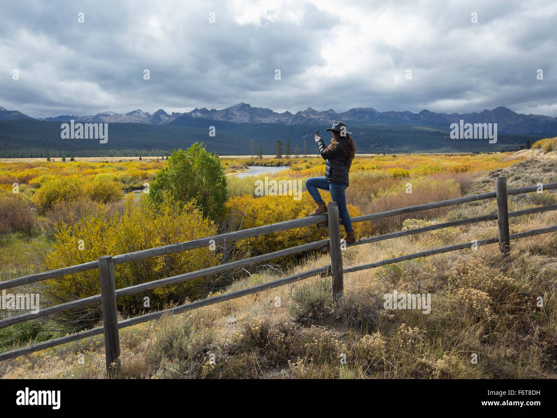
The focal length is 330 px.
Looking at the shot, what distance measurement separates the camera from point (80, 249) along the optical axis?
6149 millimetres

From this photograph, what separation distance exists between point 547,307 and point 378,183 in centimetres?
1420

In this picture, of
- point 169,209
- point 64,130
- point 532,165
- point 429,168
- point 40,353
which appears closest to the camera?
point 40,353

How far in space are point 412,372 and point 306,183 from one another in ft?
9.25

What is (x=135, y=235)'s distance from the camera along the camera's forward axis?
21.1 ft

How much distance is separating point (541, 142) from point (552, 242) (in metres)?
38.8

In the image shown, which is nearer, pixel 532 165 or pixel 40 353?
pixel 40 353

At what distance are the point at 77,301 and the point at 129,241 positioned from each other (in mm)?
2960

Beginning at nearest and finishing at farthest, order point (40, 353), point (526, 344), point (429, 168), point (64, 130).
point (526, 344) < point (40, 353) < point (64, 130) < point (429, 168)

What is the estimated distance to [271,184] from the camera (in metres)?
16.3

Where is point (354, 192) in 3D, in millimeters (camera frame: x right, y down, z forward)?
(3647, -812, 15808)

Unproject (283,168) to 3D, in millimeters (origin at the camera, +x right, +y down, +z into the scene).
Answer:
(766, -6501, 52657)

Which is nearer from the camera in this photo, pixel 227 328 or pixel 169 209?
pixel 227 328

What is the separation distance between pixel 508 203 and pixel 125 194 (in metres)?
21.7

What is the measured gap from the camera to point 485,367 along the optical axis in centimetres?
352

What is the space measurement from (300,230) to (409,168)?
824 inches

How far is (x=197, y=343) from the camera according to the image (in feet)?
12.4

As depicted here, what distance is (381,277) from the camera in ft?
17.6

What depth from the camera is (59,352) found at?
4.52 meters

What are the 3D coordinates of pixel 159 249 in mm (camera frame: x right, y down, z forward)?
(-1385, 466, 3811)

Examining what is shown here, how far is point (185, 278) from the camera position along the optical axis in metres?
3.99

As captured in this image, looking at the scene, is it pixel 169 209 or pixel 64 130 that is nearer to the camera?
pixel 169 209

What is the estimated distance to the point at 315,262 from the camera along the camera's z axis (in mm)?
8188
